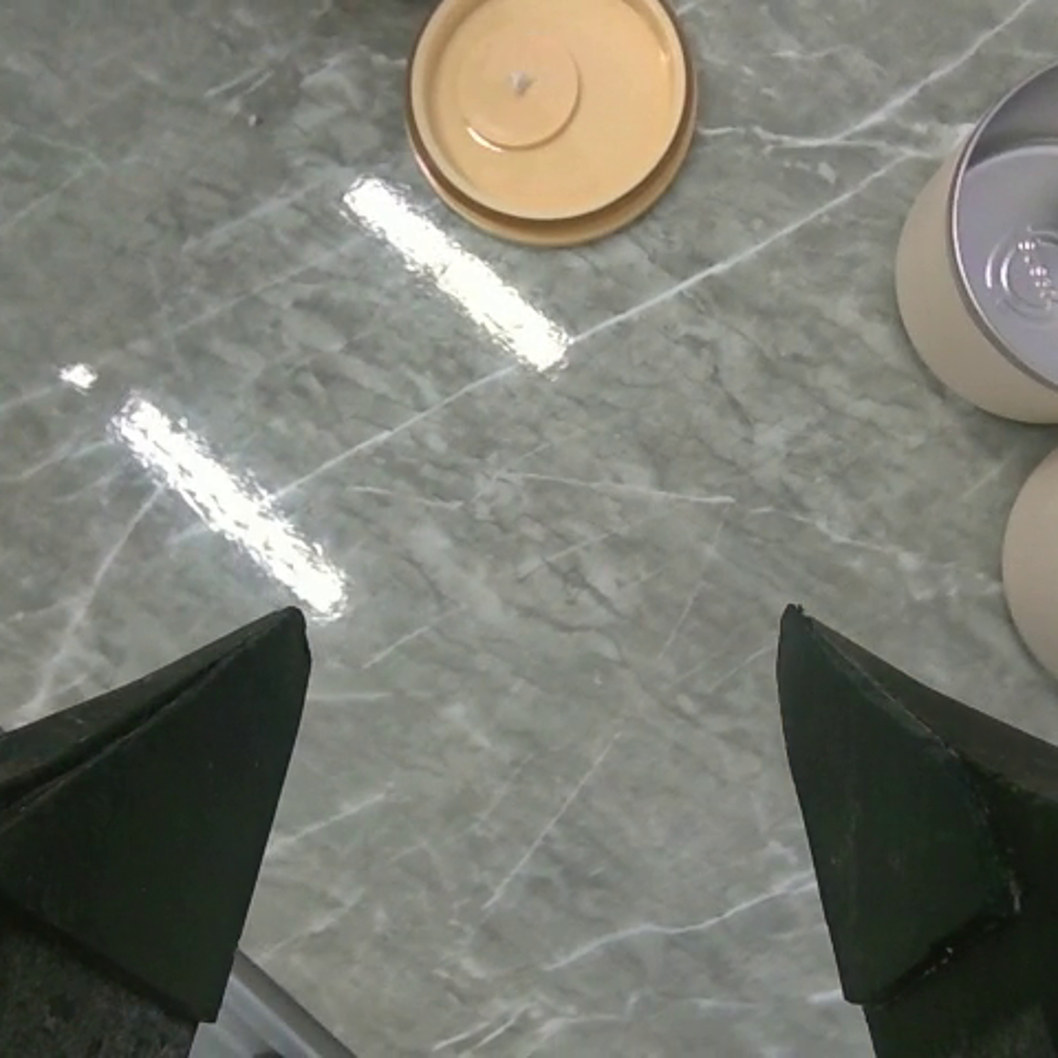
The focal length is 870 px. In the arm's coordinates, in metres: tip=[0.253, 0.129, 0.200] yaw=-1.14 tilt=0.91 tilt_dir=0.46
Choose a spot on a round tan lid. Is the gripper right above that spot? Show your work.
Round tan lid: at (547, 104)
Spot straight below the gripper: (583, 588)
Gap right in the picture ≈ -0.012 m
Gap up in the picture ≈ 0.186 m
Picture right, in the arm's axes = (cos(yaw), sin(yaw)) = (cos(-1.14), sin(-1.14)) = (0.418, -0.909)
Picture up, in the arm's axes = (-sin(yaw), cos(yaw)) = (0.909, 0.418)
Move = gap right · picture right + gap up · picture up = -0.012 · (0.418, -0.909) + 0.186 · (0.909, 0.418) = (0.164, 0.089) m
Target = tip + move = (0.253, 0.129) + (0.164, 0.089) = (0.417, 0.218) m
Length of the move = √(0.164² + 0.089²) = 0.187 m
Lined up (within 0.02 m)? 0.187 ≥ 0.02, so no
